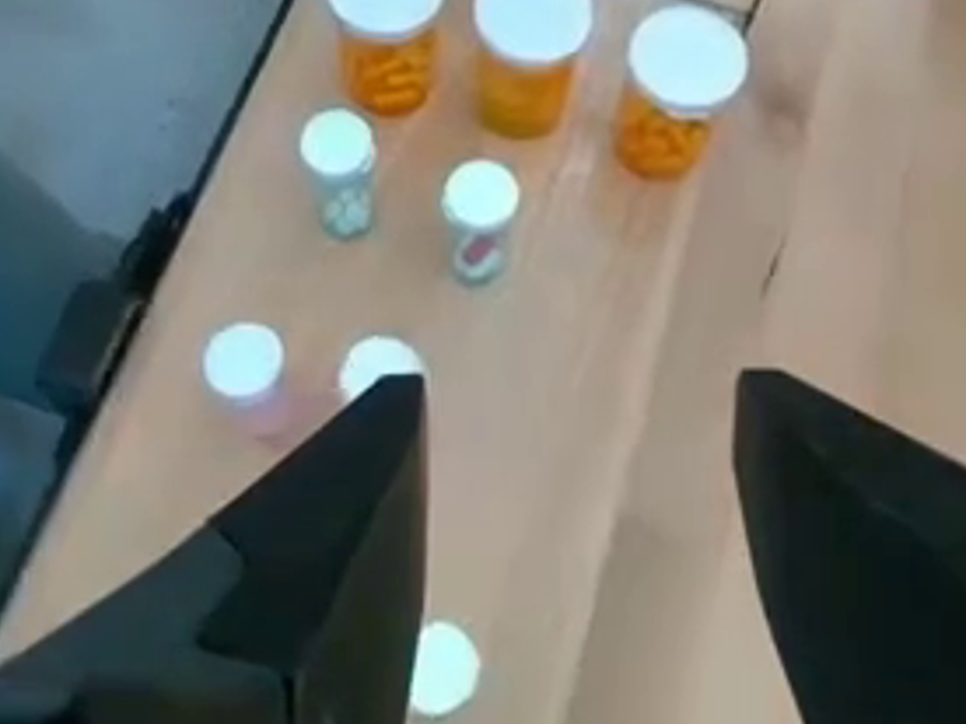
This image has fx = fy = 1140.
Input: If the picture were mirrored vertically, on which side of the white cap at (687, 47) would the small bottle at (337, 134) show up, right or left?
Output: left
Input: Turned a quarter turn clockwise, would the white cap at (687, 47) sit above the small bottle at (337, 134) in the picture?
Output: no
